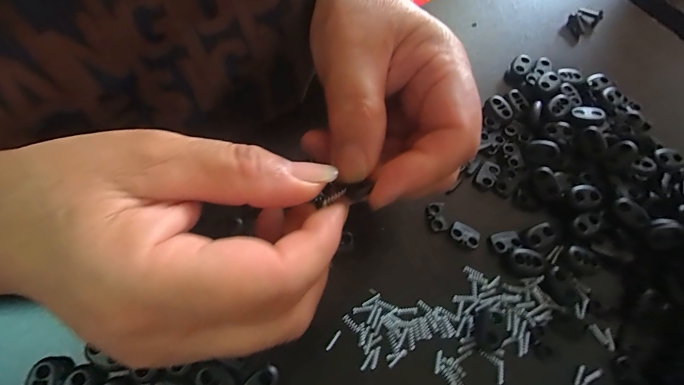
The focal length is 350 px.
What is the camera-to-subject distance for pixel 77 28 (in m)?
0.14

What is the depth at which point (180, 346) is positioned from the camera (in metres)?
0.10

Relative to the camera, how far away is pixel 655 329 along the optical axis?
0.19m

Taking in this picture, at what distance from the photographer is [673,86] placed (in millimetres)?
314

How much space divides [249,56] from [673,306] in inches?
10.44

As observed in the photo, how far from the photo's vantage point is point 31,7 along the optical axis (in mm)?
127

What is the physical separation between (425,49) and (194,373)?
181 millimetres

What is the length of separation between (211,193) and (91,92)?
0.290 feet

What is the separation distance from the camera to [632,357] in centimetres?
19.0

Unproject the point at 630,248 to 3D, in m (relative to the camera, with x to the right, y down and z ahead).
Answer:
(0.169, 0.033, 0.205)

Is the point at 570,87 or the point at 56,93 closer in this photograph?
the point at 56,93

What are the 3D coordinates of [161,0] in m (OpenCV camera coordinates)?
(-0.076, -0.081, 0.148)

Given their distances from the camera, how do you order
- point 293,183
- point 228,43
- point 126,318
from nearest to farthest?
point 126,318 → point 293,183 → point 228,43

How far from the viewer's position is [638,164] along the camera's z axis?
0.22 m

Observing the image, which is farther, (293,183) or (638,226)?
(638,226)

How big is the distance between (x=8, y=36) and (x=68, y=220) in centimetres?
8.4

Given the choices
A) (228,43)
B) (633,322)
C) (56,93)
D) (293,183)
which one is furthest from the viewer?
(633,322)

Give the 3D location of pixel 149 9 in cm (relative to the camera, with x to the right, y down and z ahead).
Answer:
(-8.1, -7.7, 14.8)

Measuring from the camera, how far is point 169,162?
0.358 feet

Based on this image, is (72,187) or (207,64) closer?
(72,187)

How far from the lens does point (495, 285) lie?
0.654 ft

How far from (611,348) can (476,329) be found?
7.7 centimetres
